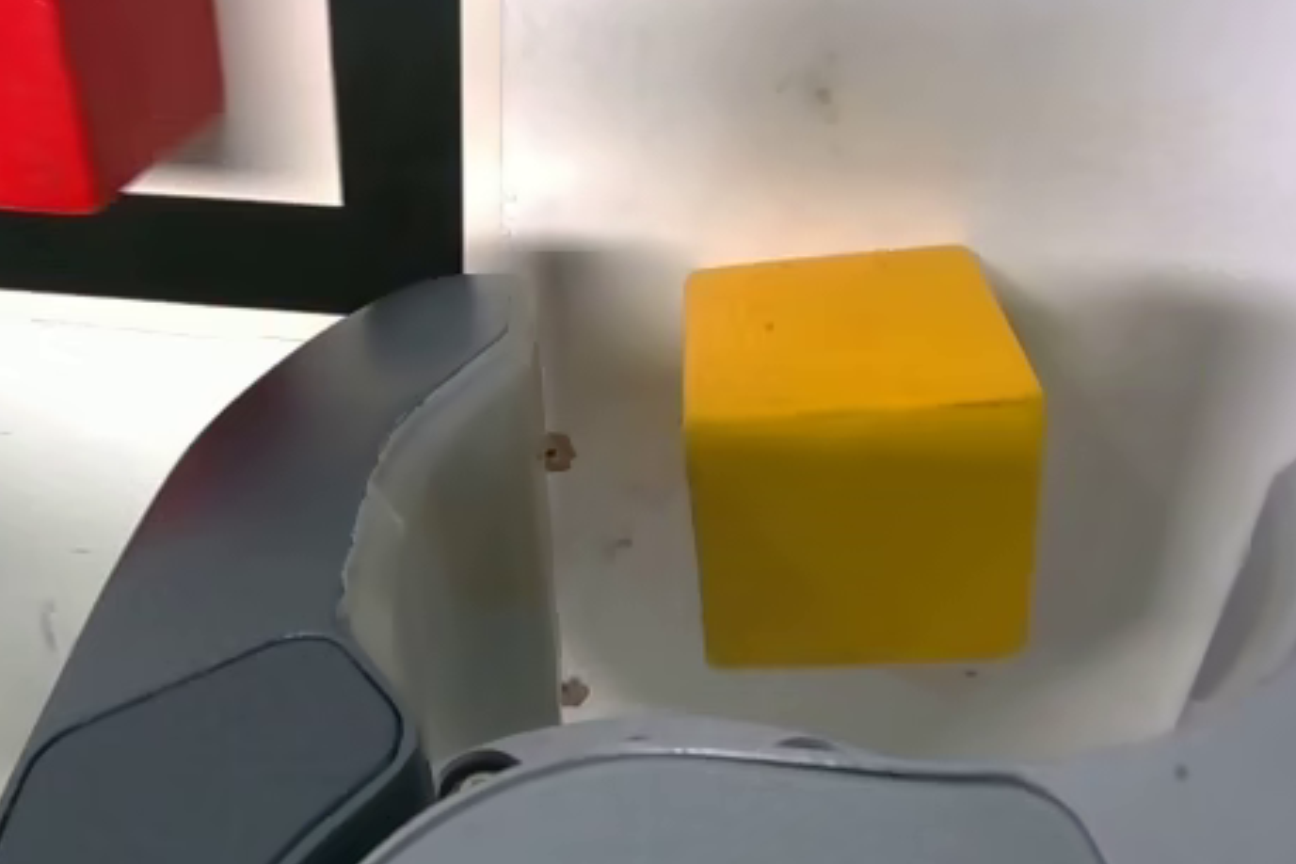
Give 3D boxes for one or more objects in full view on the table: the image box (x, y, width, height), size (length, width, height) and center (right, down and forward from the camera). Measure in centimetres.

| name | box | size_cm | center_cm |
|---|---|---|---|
| yellow cube | [683, 246, 362, 420] | [3.8, 3.7, 4.5] | [2.6, 0.1, 15.0] |

